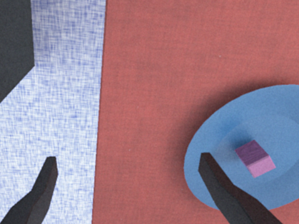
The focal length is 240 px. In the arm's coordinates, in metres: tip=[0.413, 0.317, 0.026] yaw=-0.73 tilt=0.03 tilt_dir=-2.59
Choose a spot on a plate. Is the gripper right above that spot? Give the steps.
Plate: pixel (283, 132)
Spot straight below the gripper: (121, 95)
Error right in the picture ≈ 0.198 m
Error up in the picture ≈ -0.051 m
Picture right, in the arm's axes = (cos(yaw), sin(yaw)) = (cos(-0.73), sin(-0.73)) = (0.745, -0.667)
Picture up, in the arm's axes = (-sin(yaw), cos(yaw)) = (0.667, 0.745)
Move = error right * picture right + error up * picture up = 0.198 * (0.745, -0.667) + (-0.051) * (0.667, 0.745) = (0.113, -0.170) m
New position = tip + move = (0.413, 0.317) + (0.113, -0.170) = (0.526, 0.147) m
Length of the move = sqrt(0.113^2 + (-0.170)^2) = 0.204 m
Lined up (within 0.02 m)? 0.204 >= 0.02, so no
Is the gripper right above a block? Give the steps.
Block: pixel (255, 158)
Spot straight below the gripper: (121, 95)
Error right in the picture ≈ 0.151 m
Error up in the picture ≈ -0.069 m
Picture right, in the arm's axes = (cos(yaw), sin(yaw)) = (cos(-0.73), sin(-0.73)) = (0.745, -0.667)
Picture up, in the arm's axes = (-sin(yaw), cos(yaw)) = (0.667, 0.745)
Move = error right * picture right + error up * picture up = 0.151 * (0.745, -0.667) + (-0.069) * (0.667, 0.745) = (0.066, -0.152) m
New position = tip + move = (0.413, 0.317) + (0.066, -0.152) = (0.479, 0.165) m
Length of the move = sqrt(0.066^2 + (-0.152)^2) = 0.166 m
Lined up (within 0.02 m)? 0.166 >= 0.02, so no
